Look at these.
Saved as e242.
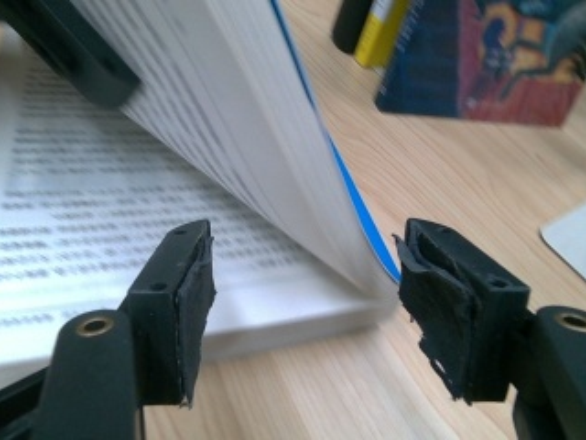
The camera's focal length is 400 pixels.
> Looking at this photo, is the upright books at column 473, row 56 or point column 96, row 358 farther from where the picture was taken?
the upright books at column 473, row 56
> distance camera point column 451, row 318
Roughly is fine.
8 cm
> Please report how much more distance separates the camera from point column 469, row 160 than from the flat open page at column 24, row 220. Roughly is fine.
13 cm
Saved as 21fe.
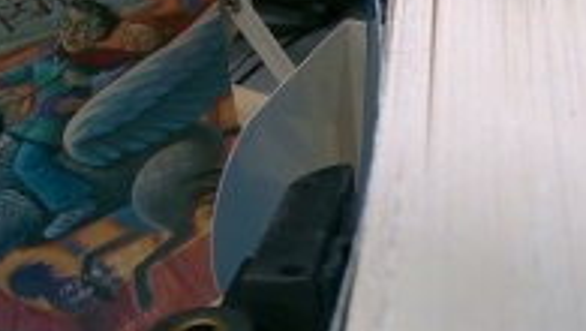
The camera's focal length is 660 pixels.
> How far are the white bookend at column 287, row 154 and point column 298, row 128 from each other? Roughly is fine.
1 cm
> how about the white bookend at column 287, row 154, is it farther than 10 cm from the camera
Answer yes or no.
yes
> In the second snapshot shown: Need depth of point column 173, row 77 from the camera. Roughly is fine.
29 cm
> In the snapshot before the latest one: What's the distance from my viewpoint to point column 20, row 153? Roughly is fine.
17 cm
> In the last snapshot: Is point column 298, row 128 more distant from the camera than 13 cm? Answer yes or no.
yes
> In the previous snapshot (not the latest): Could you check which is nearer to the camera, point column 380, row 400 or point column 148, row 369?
point column 148, row 369
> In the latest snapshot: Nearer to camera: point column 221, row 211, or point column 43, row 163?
point column 221, row 211
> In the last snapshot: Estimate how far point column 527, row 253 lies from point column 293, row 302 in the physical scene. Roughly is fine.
3 cm
